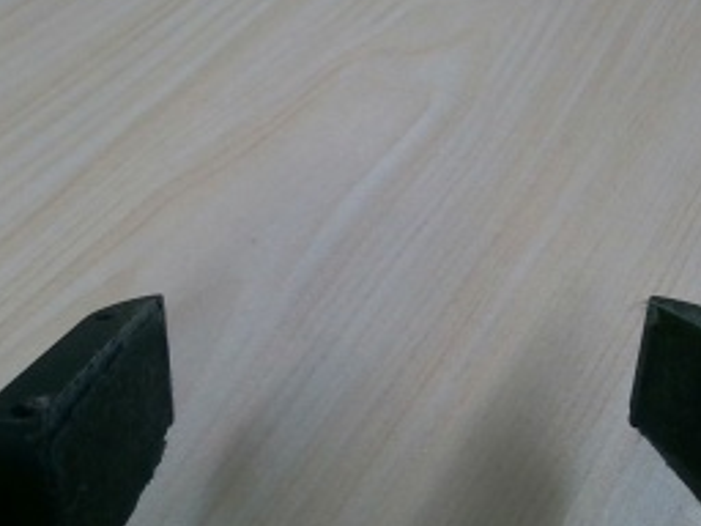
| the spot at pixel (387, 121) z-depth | 0.159 m |
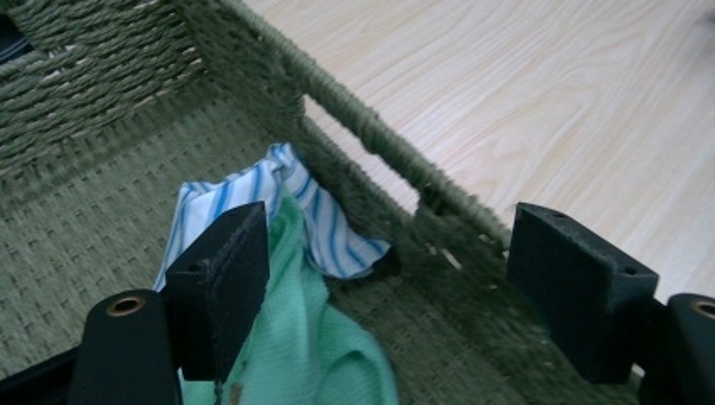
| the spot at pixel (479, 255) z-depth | 0.136 m |
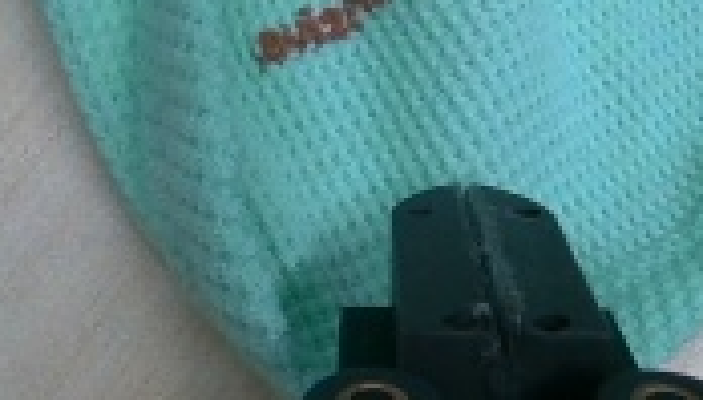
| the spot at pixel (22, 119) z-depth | 0.115 m |
